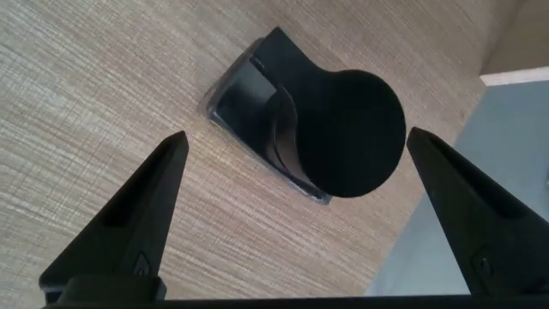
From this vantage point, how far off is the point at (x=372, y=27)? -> 233 millimeters
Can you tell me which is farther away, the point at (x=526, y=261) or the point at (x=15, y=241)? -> the point at (x=15, y=241)
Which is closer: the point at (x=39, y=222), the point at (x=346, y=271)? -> the point at (x=39, y=222)
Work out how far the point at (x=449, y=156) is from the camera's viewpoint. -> 99 millimeters
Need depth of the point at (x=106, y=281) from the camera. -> 61 millimeters
